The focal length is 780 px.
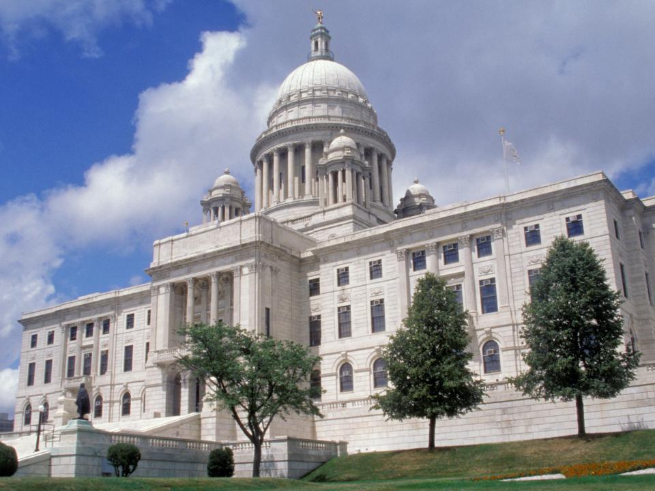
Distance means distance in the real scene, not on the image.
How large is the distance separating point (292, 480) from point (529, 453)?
1199 cm

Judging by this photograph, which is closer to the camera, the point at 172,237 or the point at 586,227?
the point at 586,227

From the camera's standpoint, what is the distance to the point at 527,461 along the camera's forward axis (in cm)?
3778

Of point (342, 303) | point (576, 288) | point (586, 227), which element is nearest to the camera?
point (576, 288)

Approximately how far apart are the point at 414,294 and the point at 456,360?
5207mm

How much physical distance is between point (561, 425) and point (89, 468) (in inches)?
1010

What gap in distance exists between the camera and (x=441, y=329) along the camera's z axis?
4616cm

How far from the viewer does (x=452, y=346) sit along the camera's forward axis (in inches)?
1799

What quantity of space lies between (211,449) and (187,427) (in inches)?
370

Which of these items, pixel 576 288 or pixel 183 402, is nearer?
pixel 576 288

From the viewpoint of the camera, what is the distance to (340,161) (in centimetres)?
7825

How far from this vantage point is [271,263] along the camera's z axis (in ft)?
204

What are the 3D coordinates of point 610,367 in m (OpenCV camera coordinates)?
(14.50, 6.23, 39.88)

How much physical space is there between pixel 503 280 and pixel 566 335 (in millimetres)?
12430

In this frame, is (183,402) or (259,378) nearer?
(259,378)

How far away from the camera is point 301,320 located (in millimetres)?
63500

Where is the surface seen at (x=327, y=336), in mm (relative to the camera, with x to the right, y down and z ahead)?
(-27, 7105, 60812)

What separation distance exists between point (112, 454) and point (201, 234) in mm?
29276

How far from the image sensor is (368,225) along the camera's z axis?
7556cm

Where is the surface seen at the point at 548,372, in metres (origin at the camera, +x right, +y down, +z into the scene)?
(11.65, 6.66, 41.03)

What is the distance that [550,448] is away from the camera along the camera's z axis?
38.9 metres

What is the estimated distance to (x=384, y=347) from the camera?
178 ft

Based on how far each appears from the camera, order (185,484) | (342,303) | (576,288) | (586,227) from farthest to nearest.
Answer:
(342,303) > (586,227) > (576,288) > (185,484)
